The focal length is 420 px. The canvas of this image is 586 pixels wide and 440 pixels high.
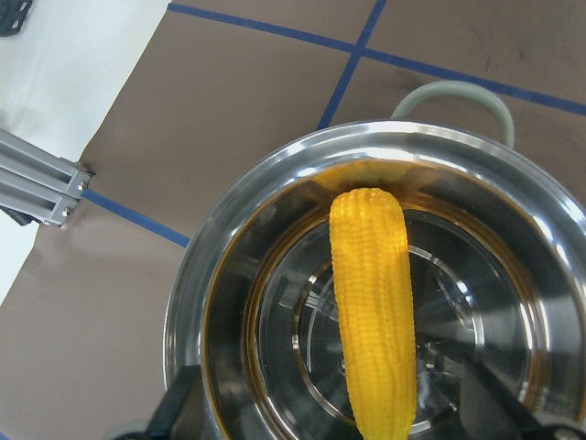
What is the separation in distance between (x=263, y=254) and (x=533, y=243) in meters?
0.17

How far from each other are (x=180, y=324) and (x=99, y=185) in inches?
10.04

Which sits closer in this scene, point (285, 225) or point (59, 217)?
point (285, 225)

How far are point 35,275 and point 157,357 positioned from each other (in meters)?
0.17

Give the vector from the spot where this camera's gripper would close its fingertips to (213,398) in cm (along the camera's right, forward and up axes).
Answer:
(-6.0, 8.5, -4.5)

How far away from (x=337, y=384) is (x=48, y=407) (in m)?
0.28

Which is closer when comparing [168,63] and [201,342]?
[201,342]

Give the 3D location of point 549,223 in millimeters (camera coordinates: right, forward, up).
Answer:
(132, 220, -2)

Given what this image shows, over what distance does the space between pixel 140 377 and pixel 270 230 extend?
20.3 cm

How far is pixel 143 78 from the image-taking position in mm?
467

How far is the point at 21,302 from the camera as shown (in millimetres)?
430

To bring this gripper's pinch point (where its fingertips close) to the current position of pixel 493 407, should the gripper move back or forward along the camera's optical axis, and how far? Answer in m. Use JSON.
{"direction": "back", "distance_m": 0.040}

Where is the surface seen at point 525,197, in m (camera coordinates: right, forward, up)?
(0.121, 0.225, 0.012)

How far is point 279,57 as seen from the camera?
0.43 m

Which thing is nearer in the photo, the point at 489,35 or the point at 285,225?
the point at 285,225

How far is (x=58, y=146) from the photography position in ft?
1.56

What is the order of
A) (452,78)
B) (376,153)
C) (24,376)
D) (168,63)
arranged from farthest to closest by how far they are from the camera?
1. (168,63)
2. (24,376)
3. (452,78)
4. (376,153)

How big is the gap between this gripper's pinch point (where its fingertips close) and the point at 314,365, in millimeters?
155

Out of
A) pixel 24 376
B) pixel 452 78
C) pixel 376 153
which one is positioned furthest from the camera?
pixel 24 376

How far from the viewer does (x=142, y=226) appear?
0.42 meters

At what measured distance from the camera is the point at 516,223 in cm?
23.7

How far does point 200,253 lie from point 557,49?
13.61 inches

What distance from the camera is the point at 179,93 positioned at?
44.9 centimetres

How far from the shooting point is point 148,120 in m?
0.45

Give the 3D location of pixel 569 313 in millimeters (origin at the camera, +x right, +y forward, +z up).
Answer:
(143, 222, -49)

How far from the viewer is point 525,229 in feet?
0.77

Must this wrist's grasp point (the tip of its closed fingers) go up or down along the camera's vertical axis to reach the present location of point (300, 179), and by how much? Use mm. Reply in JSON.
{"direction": "up", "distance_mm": 83}
